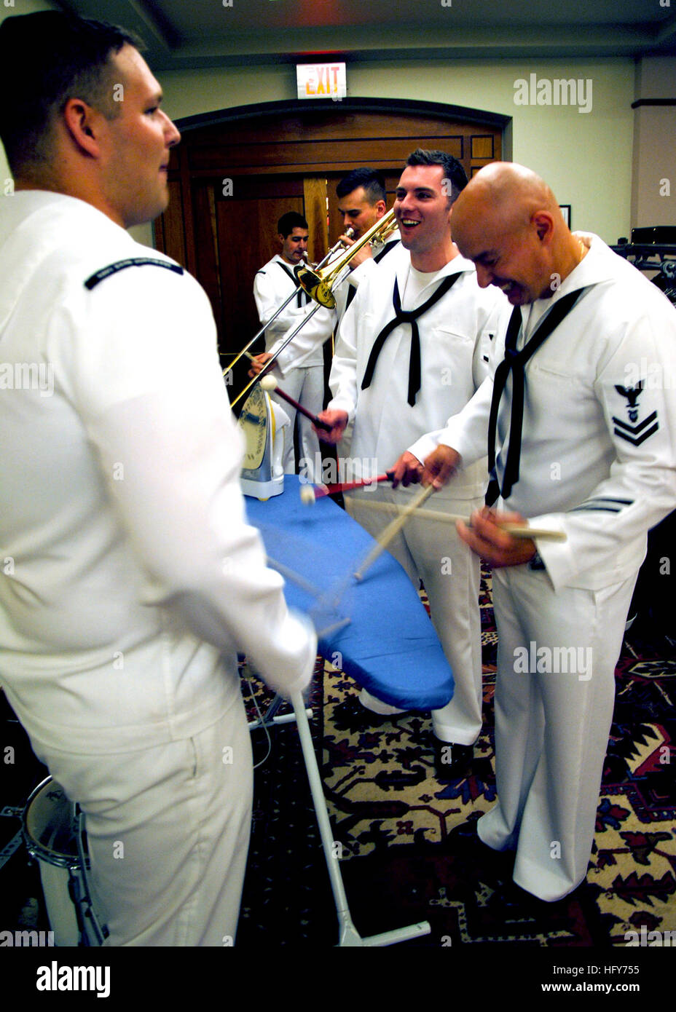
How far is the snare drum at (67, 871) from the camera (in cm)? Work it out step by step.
Endpoints: (48, 775), (86, 946)
Actual size ≈ 33.8 cm
Apparent size = √((86 − 48)² + (946 − 775)²) = 175 px
Focal length ≈ 710 px
Distance = focal length × actual size / apparent size = 710 × 33.8 / 175 = 137.1 cm
